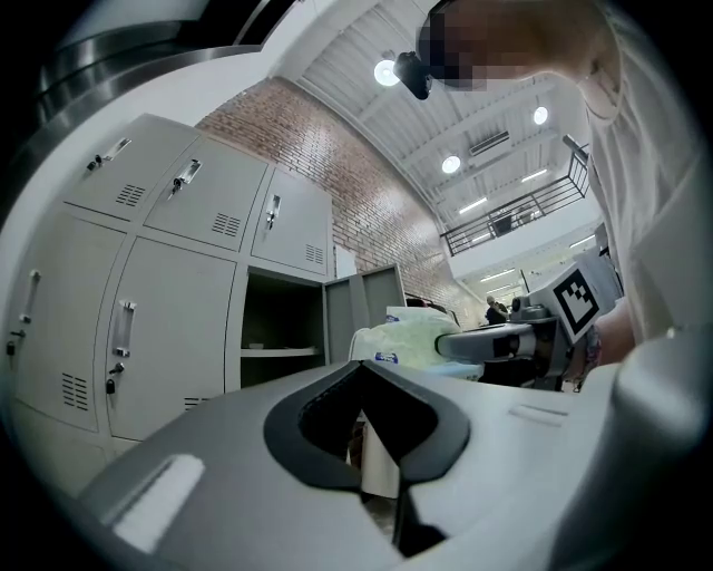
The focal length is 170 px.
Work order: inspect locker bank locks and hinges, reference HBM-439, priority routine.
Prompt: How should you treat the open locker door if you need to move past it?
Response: Swing it gently on its hinges.

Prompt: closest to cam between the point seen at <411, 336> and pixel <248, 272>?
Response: point seen at <411, 336>

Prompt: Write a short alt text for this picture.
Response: A fisheye view past a dark gripper shows grey lockers, a brick wall and a person in pale clothing.

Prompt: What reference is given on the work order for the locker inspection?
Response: The work order's reference is HBM-439.

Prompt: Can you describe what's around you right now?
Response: I'm beside a bank of grey metal lockers with keys in their locks, and one of the lower ones is open. A person in a pale top is close by on the right, near a device carrying a black and white square marker. Behind them are a brick wall, a high white ceiling with lights and a railed upper level.

